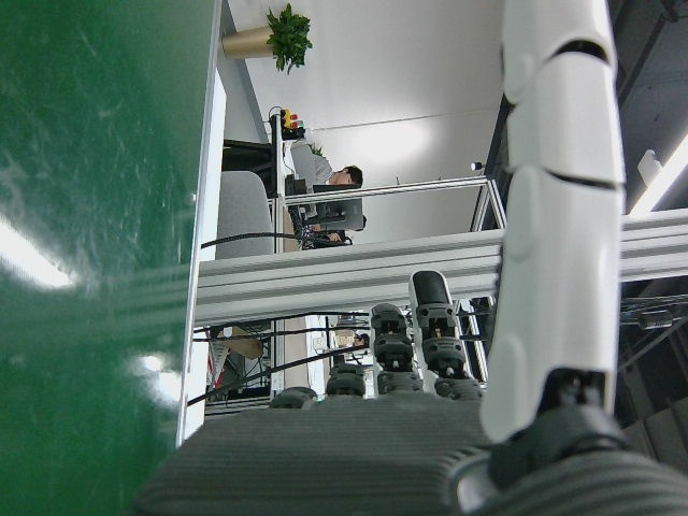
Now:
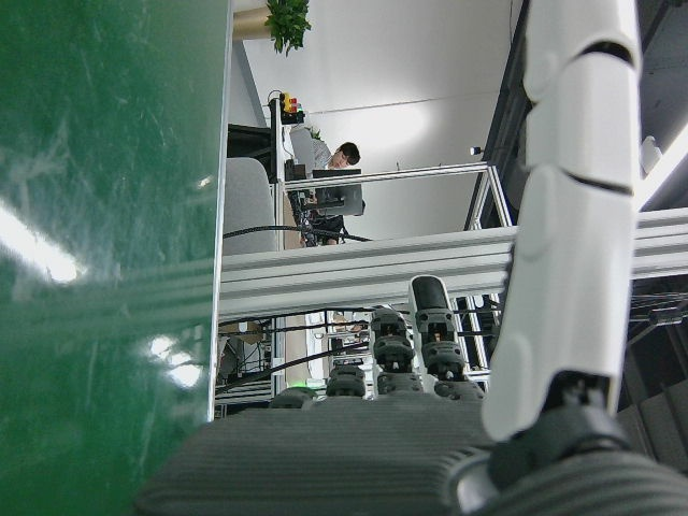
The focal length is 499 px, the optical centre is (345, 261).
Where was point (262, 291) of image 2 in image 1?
[252, 300]
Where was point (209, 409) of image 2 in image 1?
[189, 415]
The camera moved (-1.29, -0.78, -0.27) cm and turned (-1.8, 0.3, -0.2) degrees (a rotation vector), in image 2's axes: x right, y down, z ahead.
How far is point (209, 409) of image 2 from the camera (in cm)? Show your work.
Same point in image 1: (189, 415)
Lens distortion: small
Without the rotation = (189, 415) rotated by (1.8, -0.3, 0.2) degrees = (187, 398)
Parallax in x = 187 - 209 = -22 px
Pixels from centre = 187 - 345 = -158 px
Depth = (focal length * move right - pixels from centre * move ahead) / parallax = (499 * (-1.29) - (-158) * (-0.27)) / (-22) = (-643.71 - 42.66) / (-22) = -686.37 / (-22) = 31.2 cm
